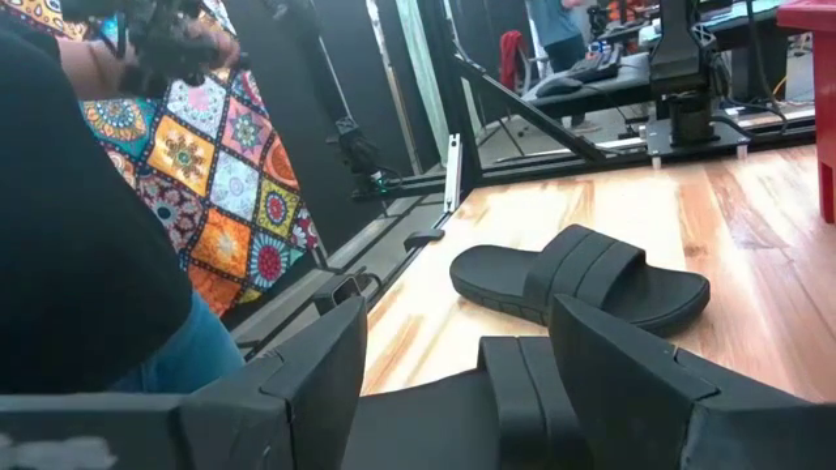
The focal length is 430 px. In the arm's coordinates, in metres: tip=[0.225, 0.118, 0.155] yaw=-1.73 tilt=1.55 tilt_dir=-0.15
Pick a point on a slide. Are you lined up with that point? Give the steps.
Slide: at (503, 392)
Spot straight below the gripper: below the image
Gap right in the image ≈ 0.009 m
Gap up in the image ≈ 0.095 m
Image right, in the arm's axes = (cos(yaw), sin(yaw)) = (cos(-1.73), sin(-1.73)) = (-0.159, -0.987)
Image up, in the arm's axes = (-sin(yaw), cos(yaw)) = (0.987, -0.159)
Move = gap right × image right + gap up × image up = 0.009 × (-0.159, -0.987) + 0.095 × (0.987, -0.159) = (0.092, -0.024) m
New position = tip + move = (0.225, 0.118) + (0.092, -0.024) = (0.317, 0.094) m
Length of the move = √(0.092² + (-0.024)²) = 0.095 m
Lined up (within 0.02 m)? 0.095 ≥ 0.02, so no
